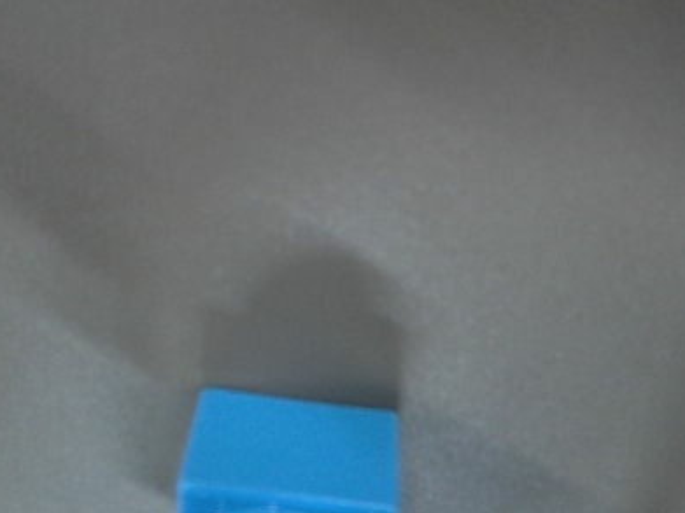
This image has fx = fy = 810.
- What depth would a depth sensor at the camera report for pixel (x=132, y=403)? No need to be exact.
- Maybe 13 cm.
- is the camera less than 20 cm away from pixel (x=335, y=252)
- Yes
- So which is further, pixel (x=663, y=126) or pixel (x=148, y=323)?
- Pixel (x=148, y=323) lies farther out.
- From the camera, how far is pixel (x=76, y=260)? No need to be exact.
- Estimated at 12 cm.
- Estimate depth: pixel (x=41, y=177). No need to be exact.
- Estimated at 11 cm.
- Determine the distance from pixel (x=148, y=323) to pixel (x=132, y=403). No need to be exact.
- Just about 2 cm.
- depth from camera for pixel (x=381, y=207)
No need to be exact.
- Pixel (x=381, y=207) sits about 11 cm away.
